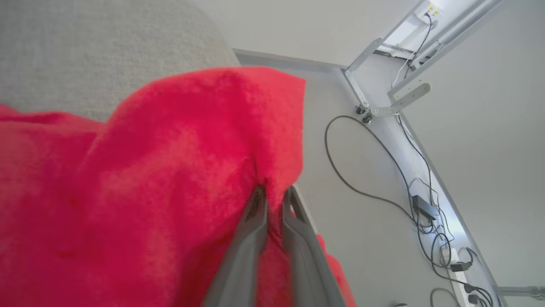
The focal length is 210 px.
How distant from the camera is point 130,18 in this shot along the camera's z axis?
0.197 m

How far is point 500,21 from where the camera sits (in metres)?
0.571

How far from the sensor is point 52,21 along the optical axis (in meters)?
0.157

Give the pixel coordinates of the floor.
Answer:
(374, 162)
